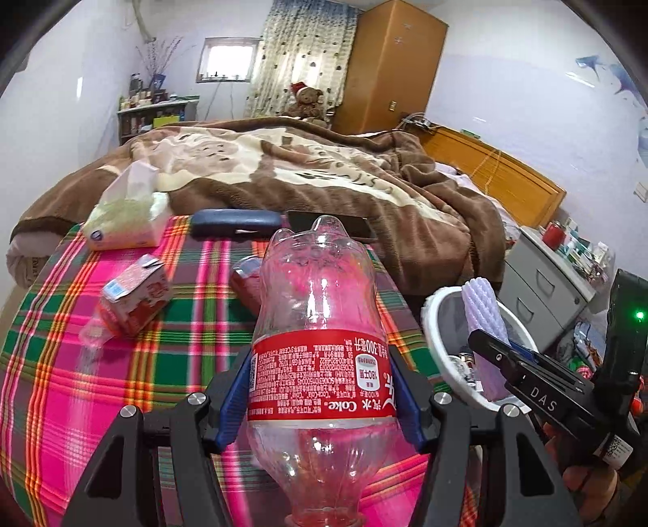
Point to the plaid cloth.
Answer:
(61, 365)

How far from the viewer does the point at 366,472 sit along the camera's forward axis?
0.248ft

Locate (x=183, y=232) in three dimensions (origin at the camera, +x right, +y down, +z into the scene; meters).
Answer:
(-0.216, -0.082, 0.343)

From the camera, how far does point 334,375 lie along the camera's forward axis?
8.6 cm

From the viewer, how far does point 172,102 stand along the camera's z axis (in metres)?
1.400

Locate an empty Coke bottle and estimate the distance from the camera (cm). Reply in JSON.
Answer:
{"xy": [320, 324], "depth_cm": 9.7}

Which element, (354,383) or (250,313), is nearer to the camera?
(354,383)

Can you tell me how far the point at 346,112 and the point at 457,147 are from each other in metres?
1.143

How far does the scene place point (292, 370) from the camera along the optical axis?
8.8cm

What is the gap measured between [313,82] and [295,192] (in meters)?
2.216

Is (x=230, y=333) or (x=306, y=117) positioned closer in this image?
(x=230, y=333)

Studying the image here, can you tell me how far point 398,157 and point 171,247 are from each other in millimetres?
1305

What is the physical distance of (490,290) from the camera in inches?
7.59

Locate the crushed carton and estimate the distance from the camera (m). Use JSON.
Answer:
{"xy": [136, 296], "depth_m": 0.192}

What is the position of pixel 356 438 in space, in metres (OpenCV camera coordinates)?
(0.012, 0.055, 0.077)

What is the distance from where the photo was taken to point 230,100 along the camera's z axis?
72.52 inches

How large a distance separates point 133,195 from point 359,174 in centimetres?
73.5

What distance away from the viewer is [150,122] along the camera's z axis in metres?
1.511

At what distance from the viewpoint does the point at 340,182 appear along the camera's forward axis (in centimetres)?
72.2

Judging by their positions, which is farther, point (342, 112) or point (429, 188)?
point (342, 112)
